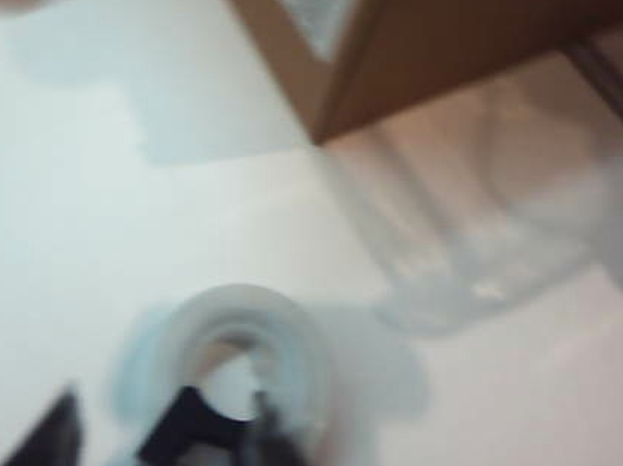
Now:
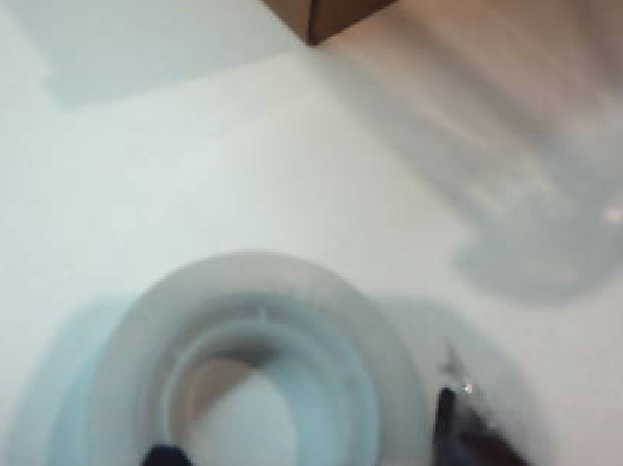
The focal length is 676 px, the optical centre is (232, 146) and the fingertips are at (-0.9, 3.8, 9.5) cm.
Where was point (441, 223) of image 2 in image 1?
[372, 279]
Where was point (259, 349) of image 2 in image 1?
[247, 340]
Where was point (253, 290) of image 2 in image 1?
[248, 308]
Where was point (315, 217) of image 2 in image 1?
[295, 265]
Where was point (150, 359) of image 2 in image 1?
[185, 338]
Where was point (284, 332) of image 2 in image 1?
[264, 333]
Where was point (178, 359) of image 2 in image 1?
[200, 340]
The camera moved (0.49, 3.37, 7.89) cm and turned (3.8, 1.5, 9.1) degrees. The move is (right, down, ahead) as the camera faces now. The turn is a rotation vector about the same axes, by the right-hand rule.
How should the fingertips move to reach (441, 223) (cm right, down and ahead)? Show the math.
Same point in image 1: (372, 279)
Lens distortion: small
With the camera's turn undone = (372, 279) rotated by (-3.8, -1.5, -9.1) degrees = (379, 302)
Disparity in y = 302 − 223 = 79 px
Pixels from centre = 302 − 146 = 156 px
Depth = (focal length × move down − pixels from centre × move ahead) / disparity = (676 × 3.37 − 156 × 7.89) / 79 = (2278.12 − 1230.84) / 79 = 1047.28 / 79 = 13.3 cm
Right of the camera = (x − centre x) × depth / focal length = (441 − 232) × 13.3 / 676 = 4.1 cm
Down from the camera = (y − centre y) × depth / focal length = (223 − 146) × 13.3 / 676 = 1.5 cm
From the fingertips = (right, down, depth) − fingertips = (4.1, 1.5, 13.3) − (-0.9, 3.8, 9.5) = (5.0, -2.3, 3.8) cm
If I closed now, would that point be between the fingertips? no
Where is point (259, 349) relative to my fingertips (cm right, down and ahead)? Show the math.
Same point in image 1: (247, 340)
Lens distortion: small
With the camera's turn undone = (247, 340) rotated by (-3.8, -1.5, -9.1) degrees = (264, 386)
Disparity in y = 386 − 349 = 37 px
Pixels from centre = 386 − 146 = 240 px
Depth = (focal length × move down − pixels from centre × move ahead) / disparity = (676 × 3.37 − 240 × 7.89) / 37 = (2278.12 − 1893.6) / 37 = 384.52 / 37 = 10.4 cm
Right of the camera = (x − centre x) × depth / focal length = (259 − 232) × 10.4 / 676 = 0.4 cm
Down from the camera = (y − centre y) × depth / focal length = (349 − 146) × 10.4 / 676 = 3.1 cm
From the fingertips = (right, down, depth) − fingertips = (0.4, 3.1, 10.4) − (-0.9, 3.8, 9.5) = (1.3, -0.7, 0.9) cm
If I closed now, would that point be between the fingertips? maybe
